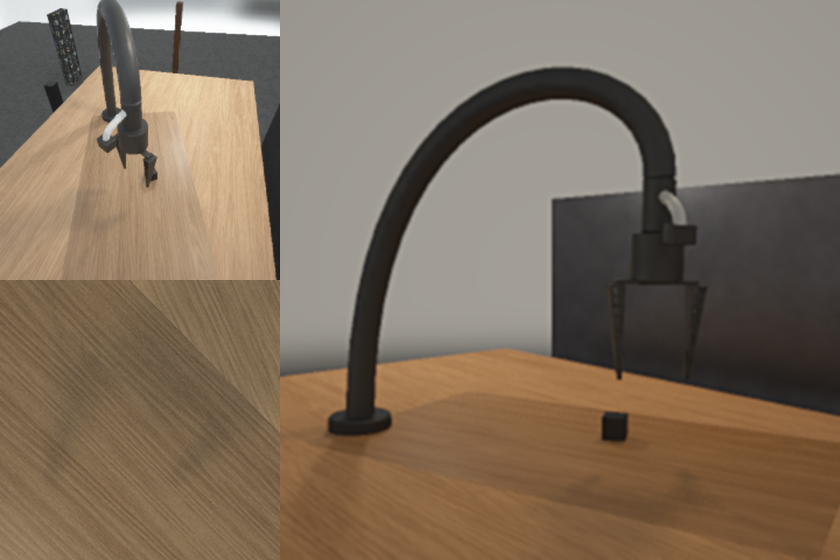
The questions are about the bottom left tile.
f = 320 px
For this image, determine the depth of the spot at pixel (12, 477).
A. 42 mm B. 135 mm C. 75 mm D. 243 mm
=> D. 243 mm
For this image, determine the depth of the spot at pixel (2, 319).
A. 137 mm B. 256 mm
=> B. 256 mm
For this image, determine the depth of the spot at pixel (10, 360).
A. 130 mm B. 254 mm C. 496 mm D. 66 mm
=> B. 254 mm
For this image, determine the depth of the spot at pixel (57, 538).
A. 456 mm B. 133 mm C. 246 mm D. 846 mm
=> C. 246 mm
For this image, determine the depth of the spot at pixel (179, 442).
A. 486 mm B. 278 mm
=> B. 278 mm
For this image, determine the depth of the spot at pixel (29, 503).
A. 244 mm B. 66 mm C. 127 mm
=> A. 244 mm
